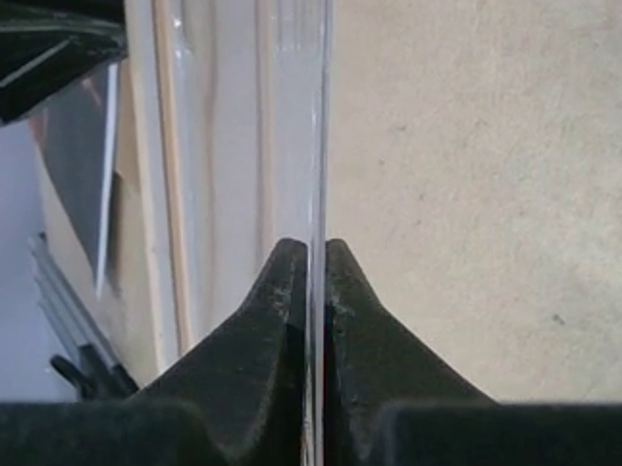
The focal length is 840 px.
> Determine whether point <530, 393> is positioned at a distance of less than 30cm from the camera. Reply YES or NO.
YES
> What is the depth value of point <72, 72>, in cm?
38.6cm
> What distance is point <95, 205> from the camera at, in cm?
58.5cm
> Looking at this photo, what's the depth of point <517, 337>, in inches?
8.4in
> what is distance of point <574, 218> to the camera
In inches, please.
7.4in
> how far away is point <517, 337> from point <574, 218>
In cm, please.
4.1cm
